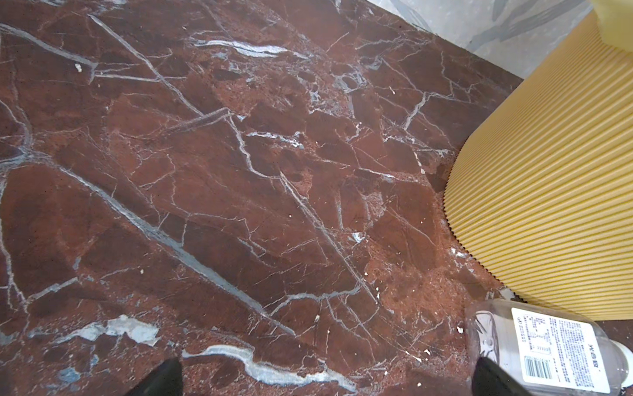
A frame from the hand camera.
The depth of the white-labelled bottle at (x=553, y=353) is 23.4 cm.
The range from the camera to the surface at (x=273, y=64) is 33.5 cm.
Looking through the camera, the surface at (x=161, y=189) is about 24.0 cm away.
The surface at (x=242, y=16) is more remote from the camera than the surface at (x=29, y=37) by 9.0 cm.
Of the surface at (x=391, y=74) and the surface at (x=3, y=392), the more remote from the camera is the surface at (x=391, y=74).
The depth of the surface at (x=530, y=66) is 49.1 cm.
